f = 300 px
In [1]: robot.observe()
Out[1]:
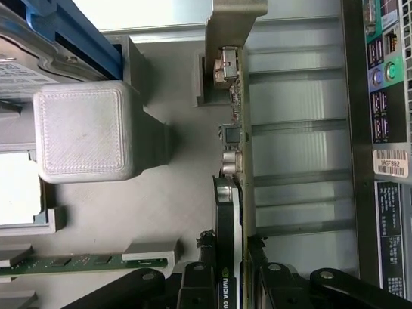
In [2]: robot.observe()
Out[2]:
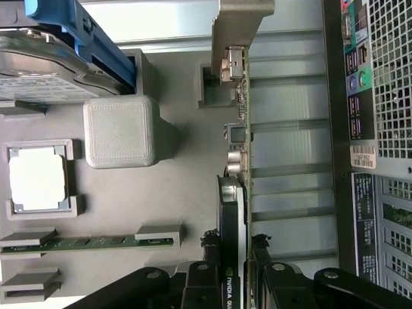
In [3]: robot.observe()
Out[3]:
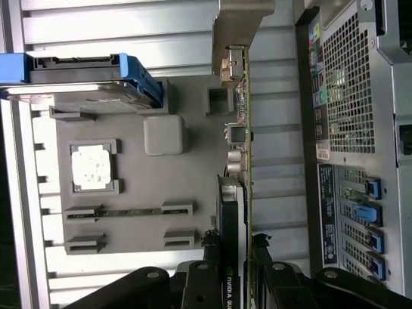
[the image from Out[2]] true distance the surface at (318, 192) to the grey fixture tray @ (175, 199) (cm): 12.9
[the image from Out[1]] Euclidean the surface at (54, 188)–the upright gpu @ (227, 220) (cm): 14.8
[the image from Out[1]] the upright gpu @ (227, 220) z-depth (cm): 14.6
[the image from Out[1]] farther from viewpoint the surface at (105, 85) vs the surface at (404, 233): surface at (404, 233)
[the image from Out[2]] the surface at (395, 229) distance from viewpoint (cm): 22.4
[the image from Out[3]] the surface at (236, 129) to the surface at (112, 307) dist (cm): 9.8
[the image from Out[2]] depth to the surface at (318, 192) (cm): 26.4
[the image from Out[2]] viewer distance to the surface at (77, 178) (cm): 26.1
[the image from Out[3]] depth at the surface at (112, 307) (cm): 8.4
